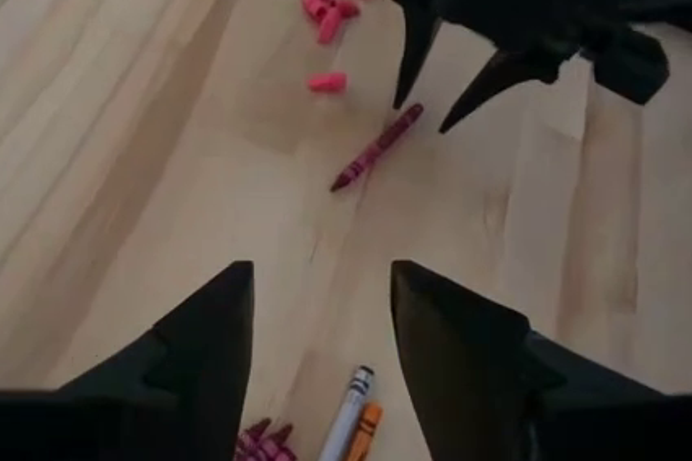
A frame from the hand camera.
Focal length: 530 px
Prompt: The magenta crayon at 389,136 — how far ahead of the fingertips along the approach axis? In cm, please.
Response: ~23 cm

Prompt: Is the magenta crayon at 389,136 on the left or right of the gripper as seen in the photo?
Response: right

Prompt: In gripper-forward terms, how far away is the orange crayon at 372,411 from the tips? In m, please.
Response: ~0.11 m

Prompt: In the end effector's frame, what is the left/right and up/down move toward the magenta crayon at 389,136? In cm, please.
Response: 6 cm to the right and 2 cm down

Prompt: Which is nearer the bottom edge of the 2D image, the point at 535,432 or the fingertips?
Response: the point at 535,432

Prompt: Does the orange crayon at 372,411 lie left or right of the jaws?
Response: right

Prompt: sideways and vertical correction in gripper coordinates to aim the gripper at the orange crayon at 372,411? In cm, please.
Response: 3 cm to the right and 13 cm down

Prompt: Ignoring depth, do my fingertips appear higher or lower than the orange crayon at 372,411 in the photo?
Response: higher

